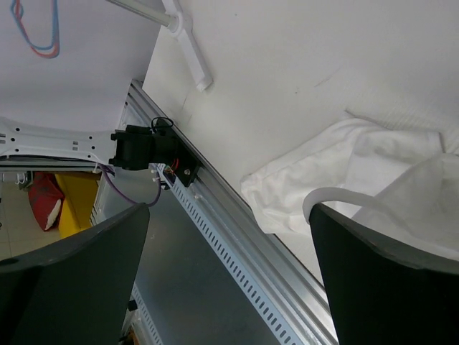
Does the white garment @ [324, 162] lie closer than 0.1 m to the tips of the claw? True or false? false
